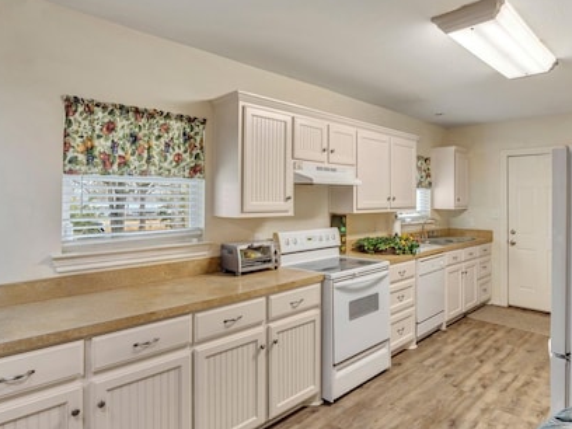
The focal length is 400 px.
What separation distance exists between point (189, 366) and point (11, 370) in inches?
28.9

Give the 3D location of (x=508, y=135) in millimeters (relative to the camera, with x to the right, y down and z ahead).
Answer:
(2866, -1018, 4878)

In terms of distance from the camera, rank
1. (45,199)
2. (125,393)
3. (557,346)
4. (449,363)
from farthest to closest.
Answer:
(449,363), (45,199), (125,393), (557,346)

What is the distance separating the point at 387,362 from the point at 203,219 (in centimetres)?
187

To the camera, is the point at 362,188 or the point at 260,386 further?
the point at 362,188

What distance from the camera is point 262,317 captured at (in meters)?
2.34

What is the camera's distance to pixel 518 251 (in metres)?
4.85

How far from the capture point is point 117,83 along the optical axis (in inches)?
94.0

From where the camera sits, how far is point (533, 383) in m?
2.91

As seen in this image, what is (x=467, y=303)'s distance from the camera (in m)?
4.53

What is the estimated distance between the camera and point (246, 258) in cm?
272

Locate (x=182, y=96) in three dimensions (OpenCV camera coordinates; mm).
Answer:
(-663, -779, 2675)

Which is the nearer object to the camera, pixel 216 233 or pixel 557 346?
pixel 557 346

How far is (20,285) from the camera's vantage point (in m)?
2.08

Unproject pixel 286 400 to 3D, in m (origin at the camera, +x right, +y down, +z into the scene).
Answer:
(0.02, 1.15, 2.48)

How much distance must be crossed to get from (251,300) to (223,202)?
78 centimetres

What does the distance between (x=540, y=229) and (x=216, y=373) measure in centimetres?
435

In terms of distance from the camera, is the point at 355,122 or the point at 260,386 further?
the point at 355,122

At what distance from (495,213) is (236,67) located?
3.90 meters

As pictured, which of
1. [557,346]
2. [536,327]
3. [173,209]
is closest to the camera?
[557,346]

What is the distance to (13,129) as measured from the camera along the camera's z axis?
207 centimetres

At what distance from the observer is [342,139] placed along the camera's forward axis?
3.35 m

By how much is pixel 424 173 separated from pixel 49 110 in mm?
4082
